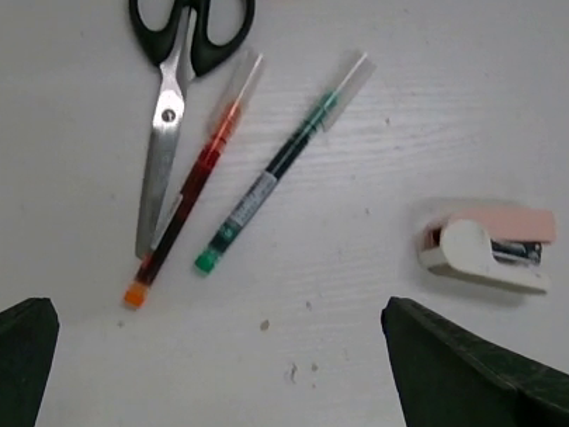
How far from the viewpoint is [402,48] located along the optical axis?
30.8 cm

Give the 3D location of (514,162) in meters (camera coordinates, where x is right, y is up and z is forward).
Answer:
(0.125, 0.027, 0.311)

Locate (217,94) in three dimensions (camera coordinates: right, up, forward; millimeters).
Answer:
(-35, 60, 284)

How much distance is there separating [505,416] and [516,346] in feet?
0.76

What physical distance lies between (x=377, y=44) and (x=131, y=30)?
0.13 metres

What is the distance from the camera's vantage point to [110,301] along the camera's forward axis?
0.845 feet

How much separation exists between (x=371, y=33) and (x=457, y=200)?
0.331ft

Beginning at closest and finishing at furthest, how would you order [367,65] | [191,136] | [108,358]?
[108,358], [191,136], [367,65]

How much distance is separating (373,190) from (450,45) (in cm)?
9.4

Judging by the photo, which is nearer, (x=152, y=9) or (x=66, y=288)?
(x=66, y=288)

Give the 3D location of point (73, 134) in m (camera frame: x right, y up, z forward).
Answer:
(-0.104, 0.039, 0.267)

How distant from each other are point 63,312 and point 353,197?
155 millimetres

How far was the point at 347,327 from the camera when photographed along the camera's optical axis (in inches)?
10.95

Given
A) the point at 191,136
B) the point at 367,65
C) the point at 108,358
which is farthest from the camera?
the point at 367,65

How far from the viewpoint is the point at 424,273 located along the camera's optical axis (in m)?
0.29

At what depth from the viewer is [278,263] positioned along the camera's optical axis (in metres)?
0.28

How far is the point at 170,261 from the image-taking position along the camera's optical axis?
0.27 m

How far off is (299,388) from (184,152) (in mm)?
131

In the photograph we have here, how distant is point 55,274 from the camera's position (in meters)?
0.26

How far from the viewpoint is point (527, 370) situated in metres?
0.09

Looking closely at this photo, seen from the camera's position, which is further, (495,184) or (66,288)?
(495,184)

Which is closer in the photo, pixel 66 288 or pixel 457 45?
pixel 66 288

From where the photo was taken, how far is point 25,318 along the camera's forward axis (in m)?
0.12
